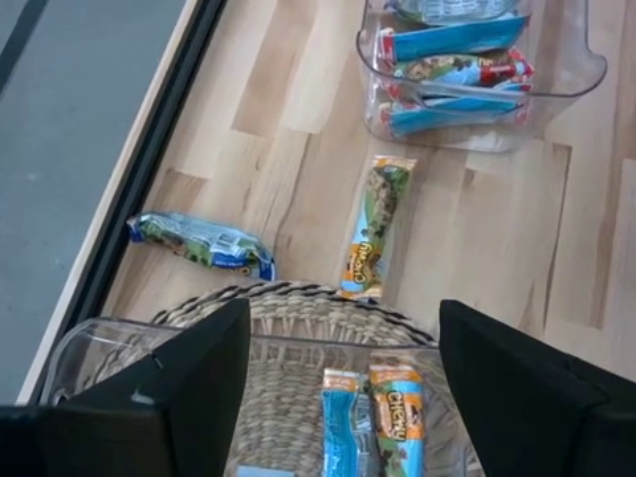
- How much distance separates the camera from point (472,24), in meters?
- 0.388 m
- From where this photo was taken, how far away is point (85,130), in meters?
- 1.397 m
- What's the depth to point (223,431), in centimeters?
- 8.3 cm
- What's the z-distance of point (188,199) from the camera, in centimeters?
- 38.9 cm
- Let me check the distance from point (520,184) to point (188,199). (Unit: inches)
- 11.6 in
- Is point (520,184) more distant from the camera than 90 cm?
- No
